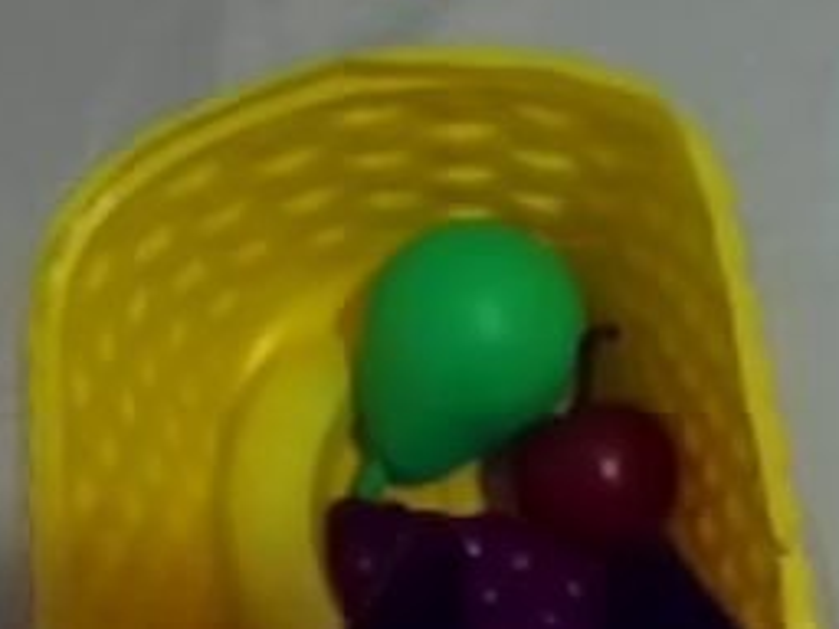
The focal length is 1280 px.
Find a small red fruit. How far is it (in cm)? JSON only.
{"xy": [598, 470], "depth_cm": 36.1}
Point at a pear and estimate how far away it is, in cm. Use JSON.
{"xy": [467, 345], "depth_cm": 37.0}
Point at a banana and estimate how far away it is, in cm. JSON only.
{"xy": [280, 509], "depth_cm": 39.1}
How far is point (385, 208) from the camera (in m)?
0.397
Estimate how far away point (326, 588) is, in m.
0.376
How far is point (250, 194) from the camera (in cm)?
37.8
